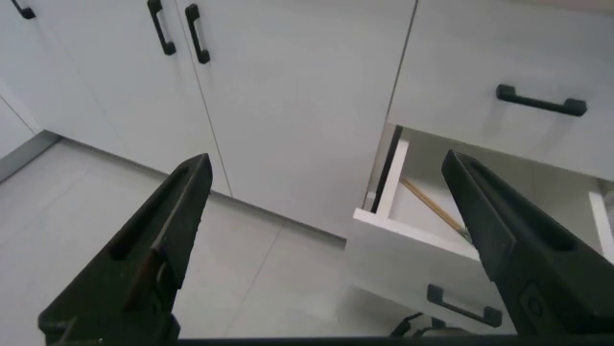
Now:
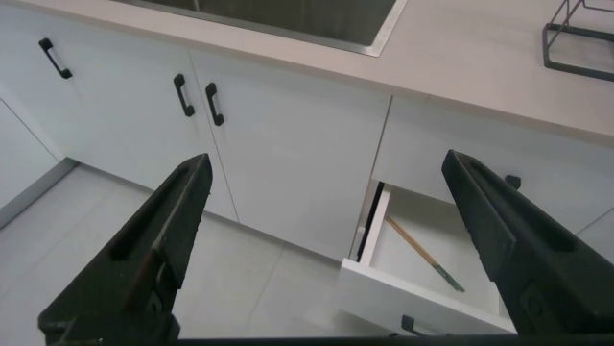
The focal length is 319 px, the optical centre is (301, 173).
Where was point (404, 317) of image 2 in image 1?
[430, 287]
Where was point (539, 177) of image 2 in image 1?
[611, 96]
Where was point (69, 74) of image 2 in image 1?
[31, 14]
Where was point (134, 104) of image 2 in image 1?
[108, 47]
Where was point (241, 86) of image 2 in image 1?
[227, 3]
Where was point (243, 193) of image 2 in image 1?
[235, 158]
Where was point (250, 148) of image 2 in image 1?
[242, 93]
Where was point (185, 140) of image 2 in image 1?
[167, 92]
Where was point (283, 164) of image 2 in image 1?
[280, 113]
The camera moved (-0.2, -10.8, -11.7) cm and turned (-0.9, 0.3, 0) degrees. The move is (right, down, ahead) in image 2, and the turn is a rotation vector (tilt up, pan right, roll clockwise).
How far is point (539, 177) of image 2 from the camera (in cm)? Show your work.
Same point in image 1: (611, 96)
Lens distortion: small
With the camera's turn undone = (611, 96) rotated by (0.9, -0.3, 0) degrees = (609, 91)
Disparity in y = 91 − 177 = -86 px
Pixels from centre = 91 − 173 = -82 px
Depth = (focal length × move down − pixels from centre × move ahead) ÷ disparity = (319 × (-10.8) − (-82) × (-11.7)) ÷ (-86) = (-3445.2 − 959.4) ÷ (-86) = -4404.6 ÷ (-86) = 51.2 cm
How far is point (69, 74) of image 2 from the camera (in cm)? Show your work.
Same point in image 1: (31, 14)
Lens distortion: small
With the camera's turn undone = (31, 14) rotated by (0.9, -0.3, 0) degrees = (26, 7)
Disparity in y = 7 − 74 = -67 px
Pixels from centre = 7 − 173 = -166 px
Depth = (focal length × move down − pixels from centre × move ahead) ÷ disparity = (319 × (-10.8) − (-166) × (-11.7)) ÷ (-67) = (-3445.2 − 1942.2) ÷ (-67) = -5387.4 ÷ (-67) = 80.4 cm
